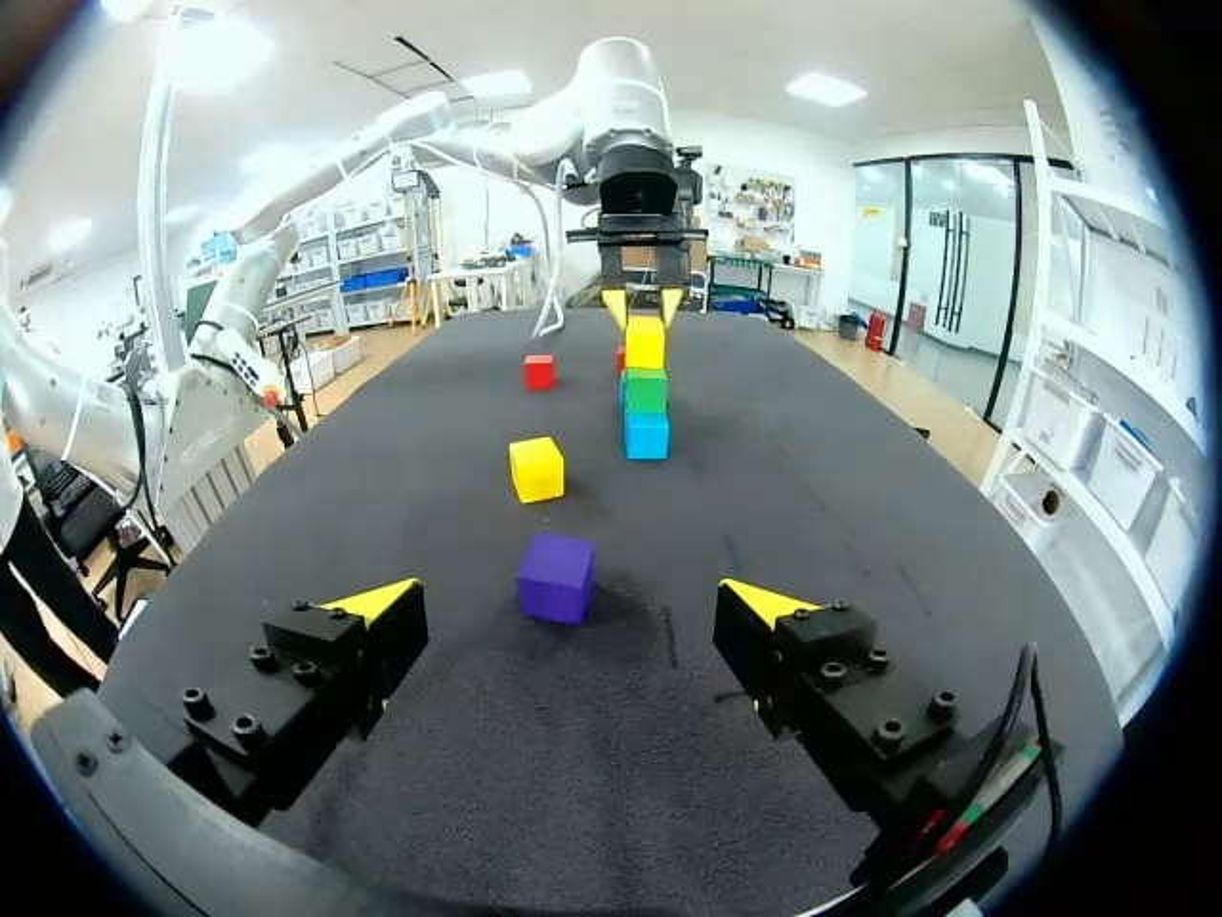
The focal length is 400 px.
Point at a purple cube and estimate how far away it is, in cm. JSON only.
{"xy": [552, 577], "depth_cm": 16.8}
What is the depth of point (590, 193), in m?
0.373
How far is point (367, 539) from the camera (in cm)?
22.6
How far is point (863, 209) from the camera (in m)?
3.425
